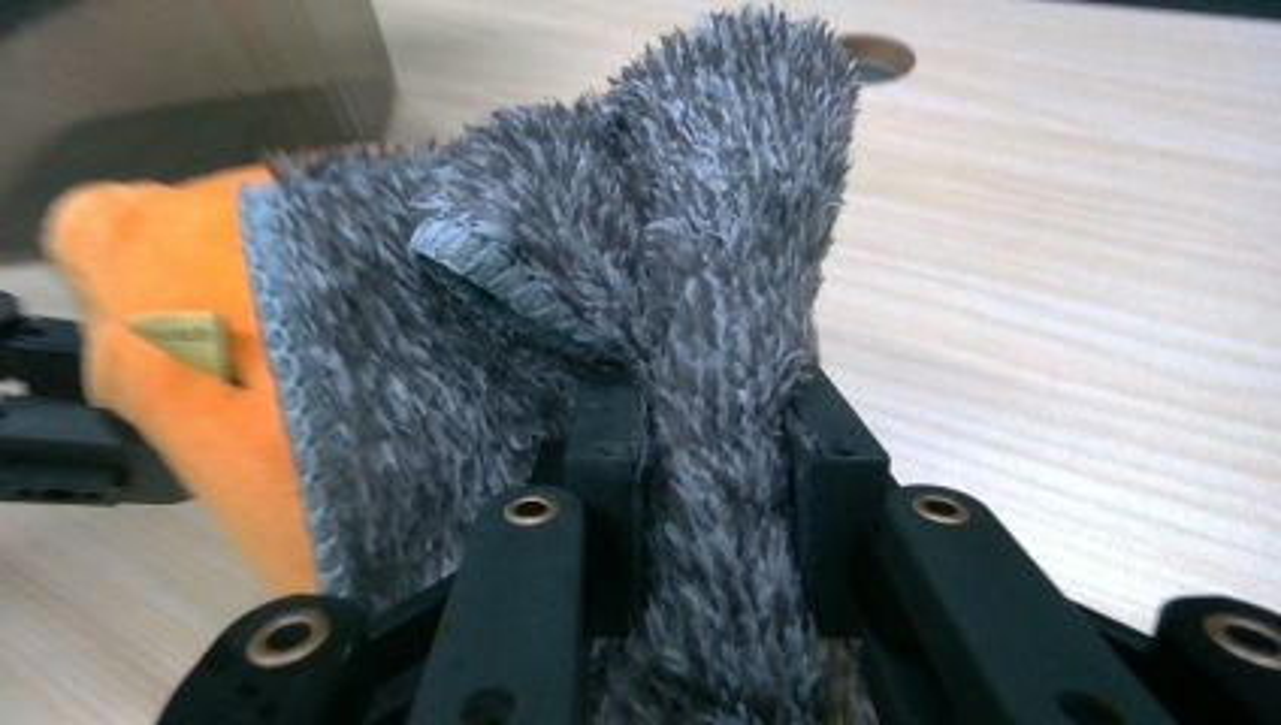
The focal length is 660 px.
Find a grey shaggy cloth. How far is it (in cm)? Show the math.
Location: (605, 234)
Opposite edges: (274, 368), (814, 365)
Span in pixels = √((814 − 274)² + (368 − 365)²) = 540 px
Physical span ≈ 7.5 cm
Distance = focal length × physical span ÷ span in pixels = 660 × 7.5 ÷ 540 = 9.2 cm
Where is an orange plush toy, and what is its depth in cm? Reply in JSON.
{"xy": [140, 237], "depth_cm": 11.7}
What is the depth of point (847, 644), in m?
0.080
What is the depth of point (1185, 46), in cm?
31.6
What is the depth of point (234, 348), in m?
0.111
